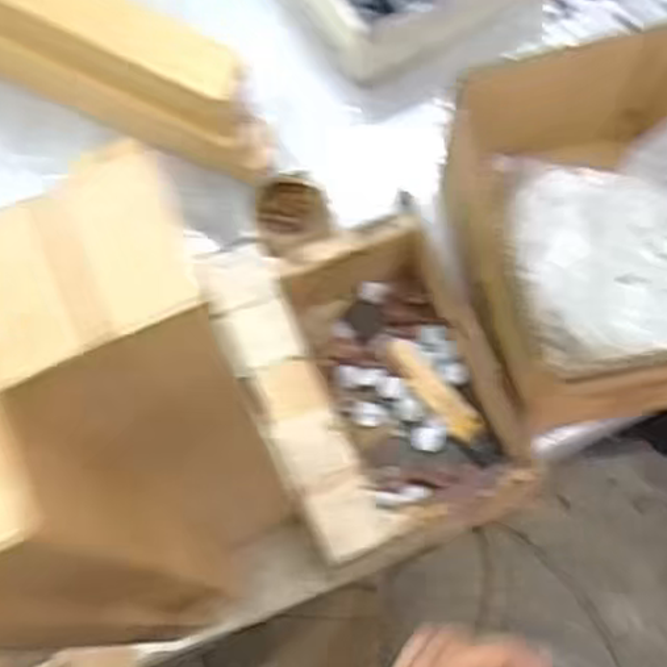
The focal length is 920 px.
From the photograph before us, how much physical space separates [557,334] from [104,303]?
0.47 metres

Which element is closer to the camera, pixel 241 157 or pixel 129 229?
pixel 129 229

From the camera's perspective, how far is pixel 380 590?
1384mm

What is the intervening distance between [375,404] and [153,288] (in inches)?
18.72

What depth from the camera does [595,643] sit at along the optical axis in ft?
4.47

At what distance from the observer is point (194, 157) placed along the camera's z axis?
779 mm

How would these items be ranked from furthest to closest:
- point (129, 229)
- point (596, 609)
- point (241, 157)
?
point (596, 609) > point (241, 157) > point (129, 229)

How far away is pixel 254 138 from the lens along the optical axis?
0.77 metres

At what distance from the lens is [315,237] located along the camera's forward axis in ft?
2.26

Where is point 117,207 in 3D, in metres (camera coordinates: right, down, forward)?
(-0.051, -0.029, 0.227)

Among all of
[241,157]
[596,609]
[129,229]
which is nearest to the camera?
[129,229]

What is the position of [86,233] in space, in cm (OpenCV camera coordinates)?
(-5.8, -2.3, 22.4)

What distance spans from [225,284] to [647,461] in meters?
1.03

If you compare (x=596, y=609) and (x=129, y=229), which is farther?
(x=596, y=609)

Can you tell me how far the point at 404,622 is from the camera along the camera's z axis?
1.39 m

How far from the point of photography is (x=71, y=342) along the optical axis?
0.21 metres

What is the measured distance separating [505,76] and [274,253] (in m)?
0.22

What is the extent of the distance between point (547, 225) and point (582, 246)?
4.1 cm

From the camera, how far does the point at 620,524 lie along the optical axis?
4.791 feet

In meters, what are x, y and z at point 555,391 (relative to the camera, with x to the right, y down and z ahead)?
(0.147, 0.039, 0.599)

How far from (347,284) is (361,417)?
11.5 cm

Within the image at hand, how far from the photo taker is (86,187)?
22.9 centimetres
